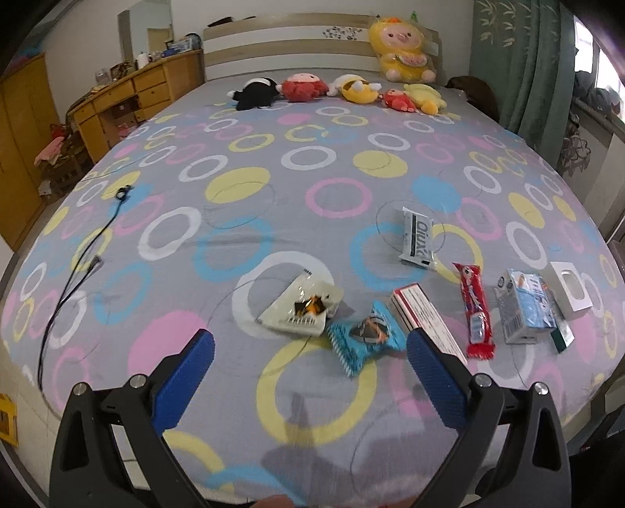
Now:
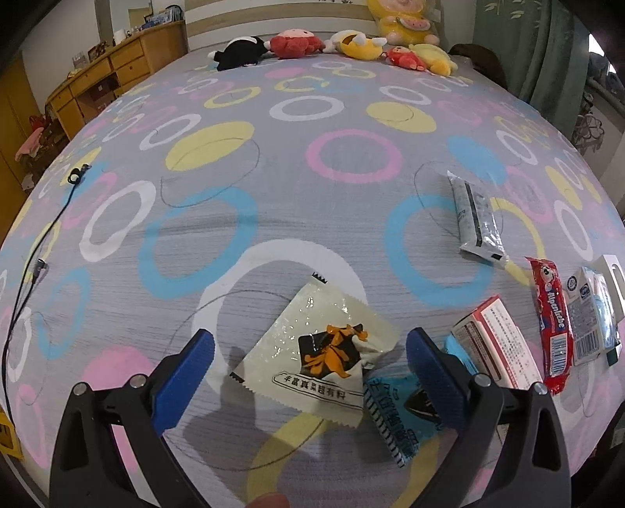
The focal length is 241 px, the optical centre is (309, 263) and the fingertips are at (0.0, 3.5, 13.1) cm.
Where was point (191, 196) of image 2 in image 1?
[229, 222]
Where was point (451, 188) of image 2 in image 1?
[403, 218]
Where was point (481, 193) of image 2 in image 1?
[425, 221]
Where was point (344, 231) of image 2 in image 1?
[325, 247]
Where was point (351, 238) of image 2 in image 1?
[329, 251]
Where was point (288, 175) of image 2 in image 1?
[293, 211]
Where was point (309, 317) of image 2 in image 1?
[301, 292]
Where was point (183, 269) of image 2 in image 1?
[226, 266]
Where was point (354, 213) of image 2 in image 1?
[333, 236]
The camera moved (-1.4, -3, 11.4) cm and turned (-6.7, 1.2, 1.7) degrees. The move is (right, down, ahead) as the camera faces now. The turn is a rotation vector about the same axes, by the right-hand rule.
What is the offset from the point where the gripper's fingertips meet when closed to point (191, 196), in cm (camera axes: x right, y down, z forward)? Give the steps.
Same point in image 1: (229, 222)
Lens distortion: too large to triangulate
Estimated depth ≈ 19.6 cm
Right of the camera ≈ -10.8 cm
Down from the camera ≈ -6.1 cm
From the fingertips = (right, down, depth) − fingertips = (-10.8, -6.1, 19.6) − (0.0, 3.5, 13.1) = (-10.8, -9.6, 6.5) cm
Between the fingers? no
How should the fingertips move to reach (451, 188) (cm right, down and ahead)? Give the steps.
Same point in image 1: (403, 218)
Lens distortion: too large to triangulate
Estimated depth ≈ 19.8 cm
Right of the camera ≈ 13.9 cm
Down from the camera ≈ -7.3 cm
From the fingertips = (right, down, depth) − fingertips = (13.9, -7.3, 19.8) − (0.0, 3.5, 13.1) = (13.9, -10.8, 6.7) cm
Between the fingers? no
